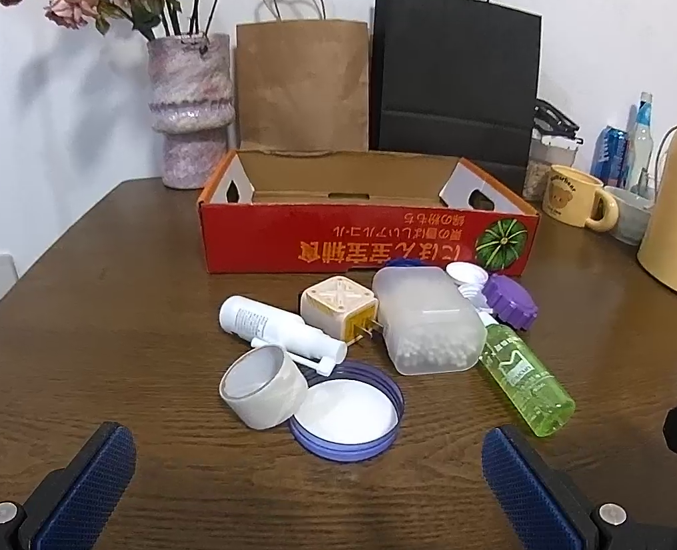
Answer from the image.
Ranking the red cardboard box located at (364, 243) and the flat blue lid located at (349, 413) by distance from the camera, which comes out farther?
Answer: red cardboard box
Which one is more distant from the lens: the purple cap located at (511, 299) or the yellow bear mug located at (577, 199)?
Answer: yellow bear mug
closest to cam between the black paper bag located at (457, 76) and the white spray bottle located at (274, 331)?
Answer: white spray bottle
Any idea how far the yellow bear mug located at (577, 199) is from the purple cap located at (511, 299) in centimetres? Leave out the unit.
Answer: 36.4
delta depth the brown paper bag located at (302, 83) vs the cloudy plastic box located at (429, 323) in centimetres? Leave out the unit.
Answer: 31.6
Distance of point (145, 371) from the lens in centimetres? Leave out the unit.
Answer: 25.2
